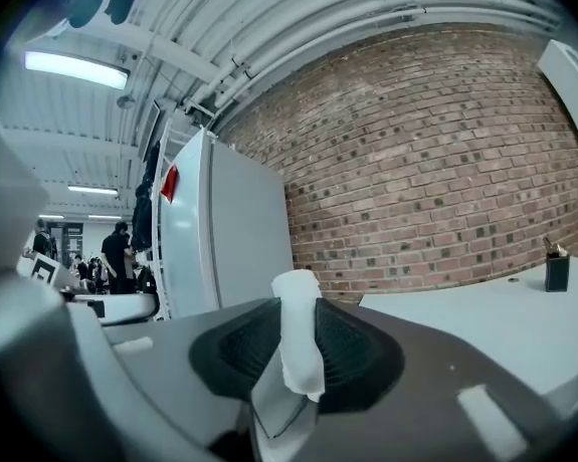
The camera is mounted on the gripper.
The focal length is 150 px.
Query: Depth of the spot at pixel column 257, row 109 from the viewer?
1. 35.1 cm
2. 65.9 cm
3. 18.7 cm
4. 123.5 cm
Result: 4.
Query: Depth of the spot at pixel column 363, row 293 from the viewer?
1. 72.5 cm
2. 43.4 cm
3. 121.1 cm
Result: 1.
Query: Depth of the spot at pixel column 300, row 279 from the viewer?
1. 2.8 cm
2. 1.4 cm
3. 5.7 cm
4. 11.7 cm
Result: 4.
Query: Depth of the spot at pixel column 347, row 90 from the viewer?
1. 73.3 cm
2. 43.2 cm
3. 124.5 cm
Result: 1.
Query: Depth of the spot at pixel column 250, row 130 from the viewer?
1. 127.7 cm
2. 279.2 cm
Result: 1.
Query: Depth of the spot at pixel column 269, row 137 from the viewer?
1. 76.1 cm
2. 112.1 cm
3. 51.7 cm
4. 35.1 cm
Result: 2.
